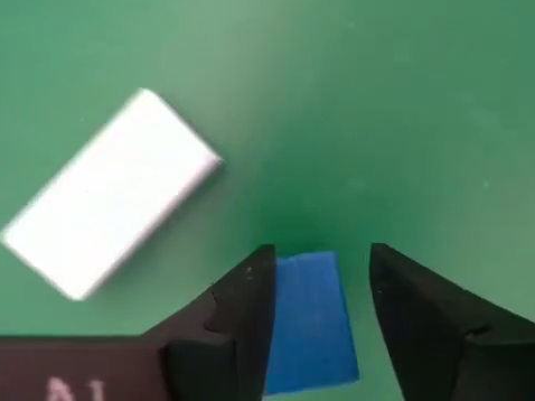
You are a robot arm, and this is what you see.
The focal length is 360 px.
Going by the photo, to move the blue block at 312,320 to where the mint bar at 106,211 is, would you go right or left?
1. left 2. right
1. left
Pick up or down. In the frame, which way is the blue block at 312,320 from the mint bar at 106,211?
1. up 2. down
2. down
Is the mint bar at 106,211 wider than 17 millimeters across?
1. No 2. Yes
2. Yes
